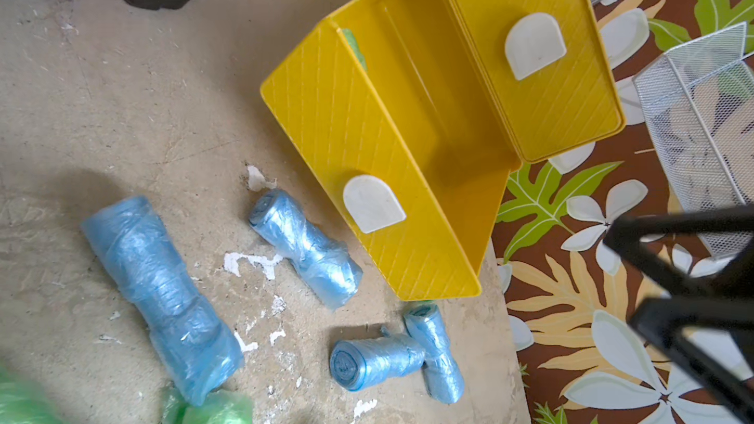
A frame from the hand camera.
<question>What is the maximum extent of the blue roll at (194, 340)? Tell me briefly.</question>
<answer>around 0.104 metres</answer>
